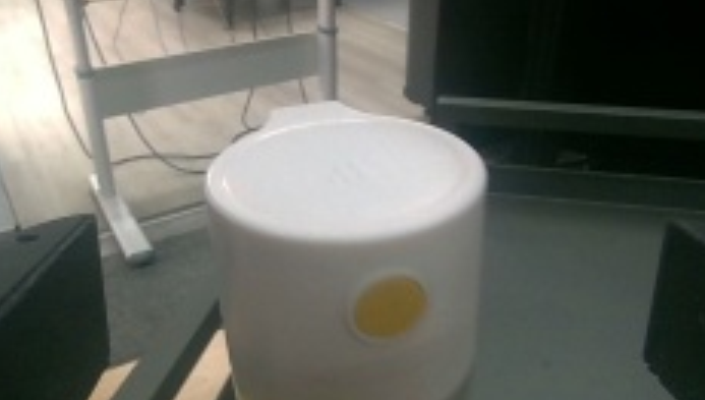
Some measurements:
range delta the surface at x=254, y=56 minus the surface at x=428, y=193: 208.6 cm
closest to lens, the surface at x=599, y=206 or the surface at x=306, y=163: The surface at x=306, y=163
the surface at x=325, y=160 or the surface at x=126, y=87 farther away: The surface at x=126, y=87
depth reading for the surface at x=587, y=7: 122.4 cm
distance from the surface at x=306, y=163 to the surface at x=587, y=7: 123.1 cm
